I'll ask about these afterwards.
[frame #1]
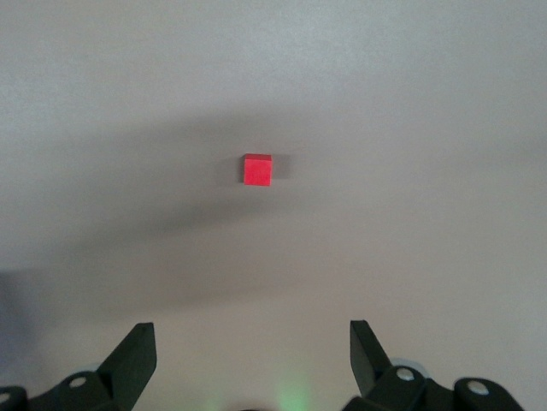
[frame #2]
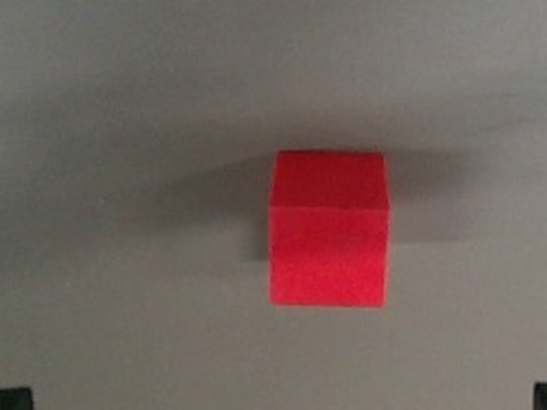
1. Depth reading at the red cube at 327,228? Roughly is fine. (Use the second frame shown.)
Maybe 24 cm.
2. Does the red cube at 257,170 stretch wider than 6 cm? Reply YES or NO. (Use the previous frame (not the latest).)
NO.
